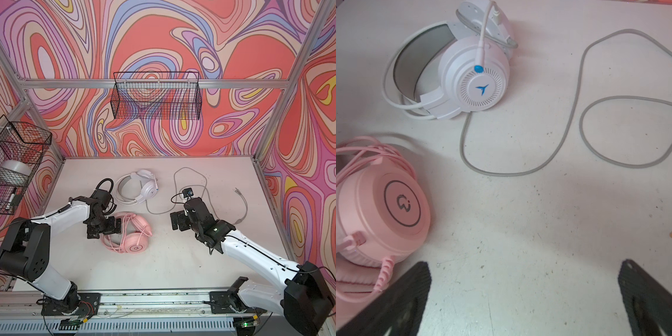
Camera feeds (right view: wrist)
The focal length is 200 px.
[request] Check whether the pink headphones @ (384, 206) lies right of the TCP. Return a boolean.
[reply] false
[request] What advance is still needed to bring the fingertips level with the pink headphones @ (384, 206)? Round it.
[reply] 0.09 meters in the pointing direction.
